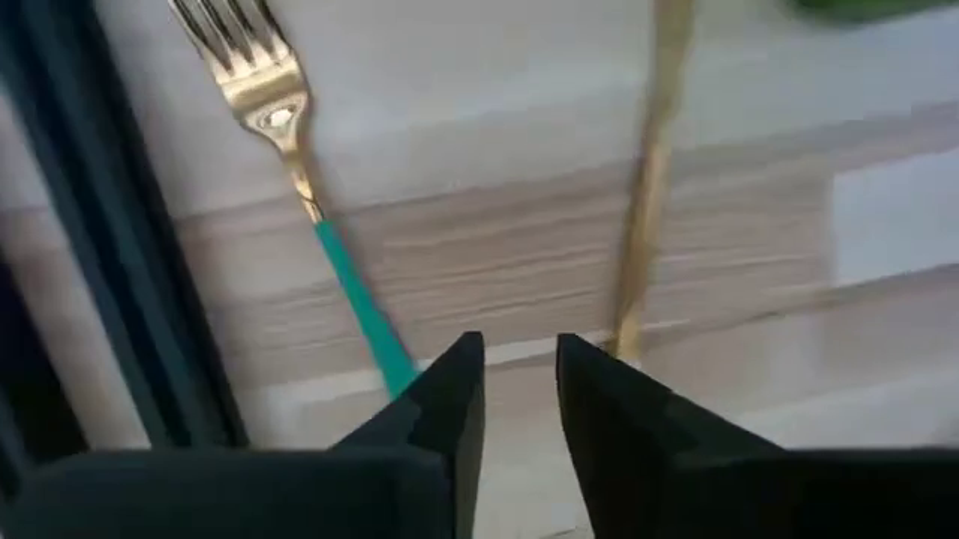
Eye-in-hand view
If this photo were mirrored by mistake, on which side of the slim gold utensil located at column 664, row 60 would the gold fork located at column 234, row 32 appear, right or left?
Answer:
Right
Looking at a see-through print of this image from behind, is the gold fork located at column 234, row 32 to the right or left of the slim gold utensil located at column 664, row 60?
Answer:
Right
